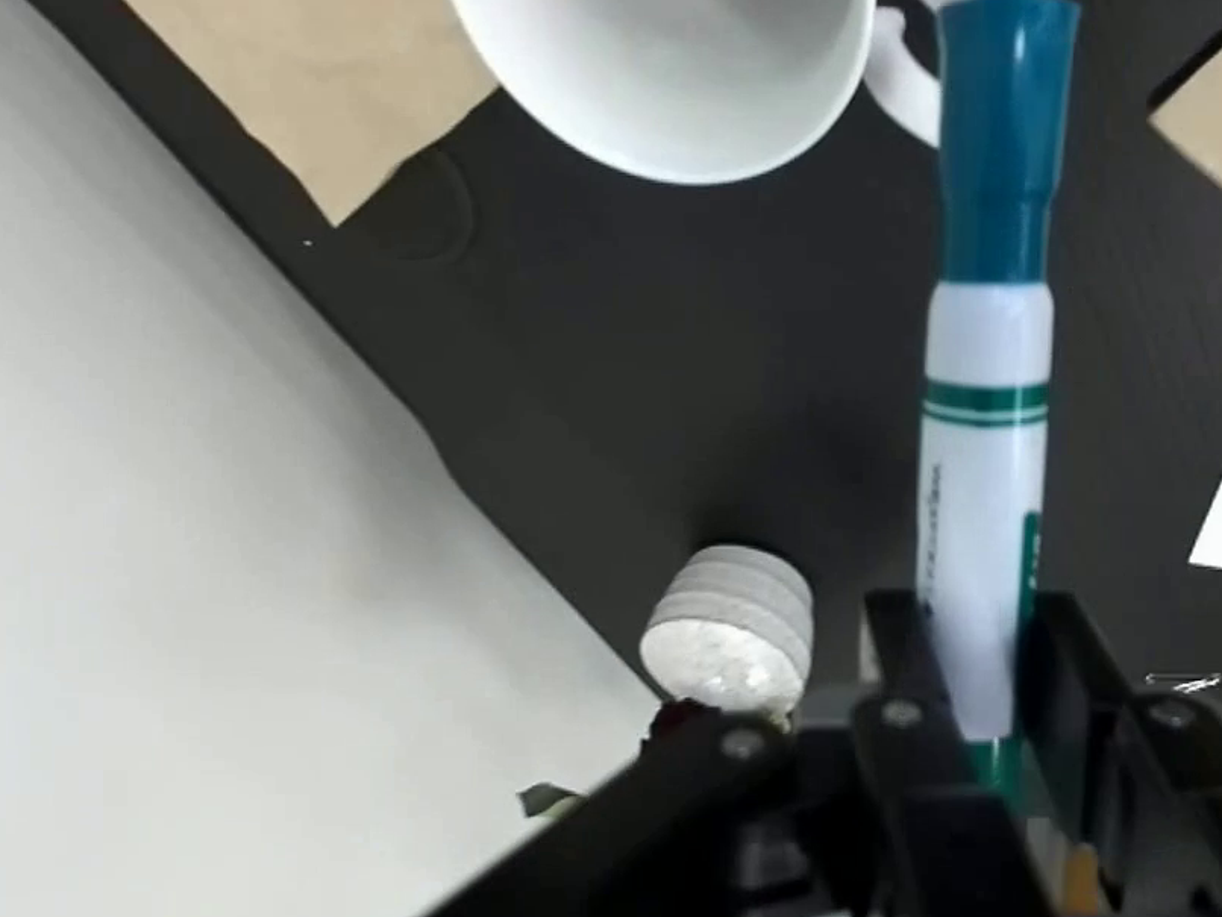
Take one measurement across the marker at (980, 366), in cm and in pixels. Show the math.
True span ≈ 1.7 cm
Edges: (925, 364), (1049, 369)
Apparent span = √((1049 − 925)² + (369 − 364)²) = 124 px
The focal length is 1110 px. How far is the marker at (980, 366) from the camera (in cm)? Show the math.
Distance from the camera = focal length × true span ÷ apparent span = 1110 × 1.7 ÷ 124 = 15.2 cm
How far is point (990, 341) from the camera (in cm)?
14.9
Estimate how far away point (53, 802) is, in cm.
48.4
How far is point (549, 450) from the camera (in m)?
0.502
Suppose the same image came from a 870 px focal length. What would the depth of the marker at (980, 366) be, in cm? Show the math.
Distance from the camera = focal length × true span ÷ apparent span = 870 × 1.7 ÷ 124 = 11.9 cm
